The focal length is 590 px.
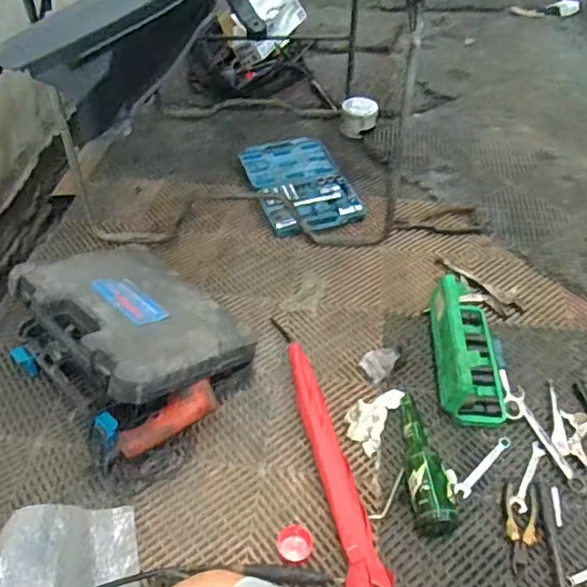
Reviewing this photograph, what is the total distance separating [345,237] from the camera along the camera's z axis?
1466mm

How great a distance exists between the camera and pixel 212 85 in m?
1.969

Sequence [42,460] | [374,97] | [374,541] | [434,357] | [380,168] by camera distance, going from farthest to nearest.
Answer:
[374,97] > [380,168] > [434,357] > [42,460] > [374,541]

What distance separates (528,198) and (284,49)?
100.1 cm

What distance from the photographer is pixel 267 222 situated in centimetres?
147.9

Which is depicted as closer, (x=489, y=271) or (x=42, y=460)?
(x=42, y=460)

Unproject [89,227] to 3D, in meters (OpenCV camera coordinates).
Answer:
(-0.508, -0.163, 1.474)

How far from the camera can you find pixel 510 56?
212.5 centimetres

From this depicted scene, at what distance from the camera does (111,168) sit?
166.4 cm

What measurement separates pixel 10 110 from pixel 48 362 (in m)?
0.819

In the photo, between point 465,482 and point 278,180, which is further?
point 278,180

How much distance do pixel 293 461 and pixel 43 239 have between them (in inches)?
45.95

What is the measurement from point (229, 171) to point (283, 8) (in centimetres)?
77.8

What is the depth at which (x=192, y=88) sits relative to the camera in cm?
194.5

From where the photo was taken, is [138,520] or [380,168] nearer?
[138,520]

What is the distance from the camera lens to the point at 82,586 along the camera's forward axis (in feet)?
2.822

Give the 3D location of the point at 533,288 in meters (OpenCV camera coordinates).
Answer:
(0.542, -0.011, 1.341)

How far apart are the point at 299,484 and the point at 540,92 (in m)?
1.551

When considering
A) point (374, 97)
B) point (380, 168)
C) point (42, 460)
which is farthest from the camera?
point (374, 97)

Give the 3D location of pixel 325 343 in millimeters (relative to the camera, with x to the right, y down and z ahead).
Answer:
(66, 103, 1230)

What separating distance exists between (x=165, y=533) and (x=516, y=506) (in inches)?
22.48

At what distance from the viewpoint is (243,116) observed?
181.6 cm

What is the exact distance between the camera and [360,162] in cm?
165.2
